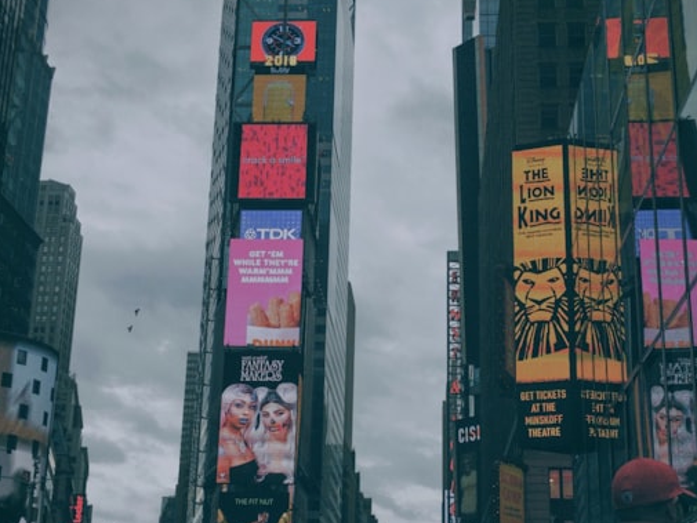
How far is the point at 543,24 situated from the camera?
80.1m

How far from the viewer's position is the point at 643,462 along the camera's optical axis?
423cm

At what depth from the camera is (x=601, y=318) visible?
32.9m

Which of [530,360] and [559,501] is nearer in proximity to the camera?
[530,360]

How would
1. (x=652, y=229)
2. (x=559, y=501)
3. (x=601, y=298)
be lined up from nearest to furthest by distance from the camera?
1. (x=652, y=229)
2. (x=601, y=298)
3. (x=559, y=501)

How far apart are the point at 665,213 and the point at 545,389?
12.0 meters

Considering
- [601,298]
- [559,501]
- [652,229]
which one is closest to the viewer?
[652,229]

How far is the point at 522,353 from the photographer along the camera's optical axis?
36.3 meters

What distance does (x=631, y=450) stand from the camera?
1154 inches

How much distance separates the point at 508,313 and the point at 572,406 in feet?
49.7

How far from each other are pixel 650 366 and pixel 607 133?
9810 millimetres

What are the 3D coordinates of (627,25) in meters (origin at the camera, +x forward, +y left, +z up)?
(28.02, -7.63, 6.41)

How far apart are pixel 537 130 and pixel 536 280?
43.6 metres

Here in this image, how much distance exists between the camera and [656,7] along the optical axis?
80.3 feet

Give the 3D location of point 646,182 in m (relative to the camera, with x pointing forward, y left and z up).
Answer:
(25.40, -7.49, 1.95)

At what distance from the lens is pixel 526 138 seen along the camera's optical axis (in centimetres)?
7494

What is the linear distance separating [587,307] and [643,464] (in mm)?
29468

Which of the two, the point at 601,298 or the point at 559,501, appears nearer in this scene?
the point at 601,298

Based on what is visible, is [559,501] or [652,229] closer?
[652,229]

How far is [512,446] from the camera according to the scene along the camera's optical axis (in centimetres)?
7126

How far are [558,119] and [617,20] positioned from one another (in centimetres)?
4889

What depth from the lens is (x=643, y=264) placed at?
25607 millimetres

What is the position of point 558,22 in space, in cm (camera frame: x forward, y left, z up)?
(7971, -1632, 1840)
